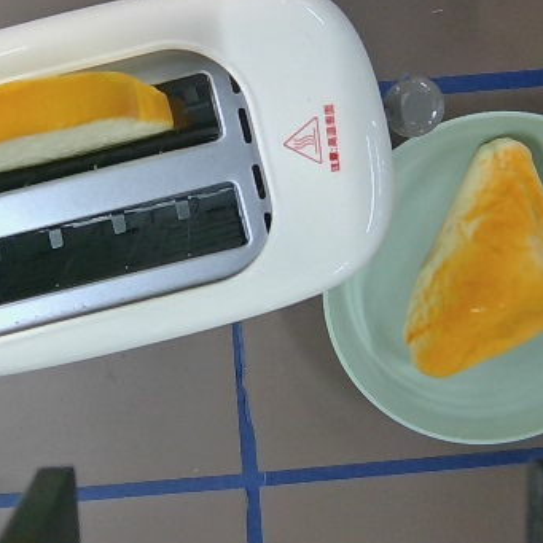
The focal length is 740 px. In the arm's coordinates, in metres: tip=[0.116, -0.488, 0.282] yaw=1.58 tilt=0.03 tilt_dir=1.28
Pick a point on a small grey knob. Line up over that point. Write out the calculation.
Small grey knob: at (417, 102)
Where the gripper would land: (263, 318)
Gap right in the picture: about 0.065 m
Gap up in the picture: about 0.082 m
Picture right, in the arm's axes = (cos(yaw), sin(yaw)) = (cos(1.58), sin(1.58)) = (-0.009, 1.000)
Picture up, in the arm's axes = (-sin(yaw), cos(yaw)) = (-1.000, -0.009)
Move = gap right * picture right + gap up * picture up = 0.065 * (-0.009, 1.000) + 0.082 * (-1.000, -0.009) = (-0.083, 0.064) m
Goal = tip + move = (0.116, -0.488) + (-0.083, 0.064) = (0.033, -0.424) m
Distance to move = sqrt((-0.083)^2 + 0.064^2) = 0.105 m
Lined up before the move (within 0.02 m)? 0.105 >= 0.02, so no
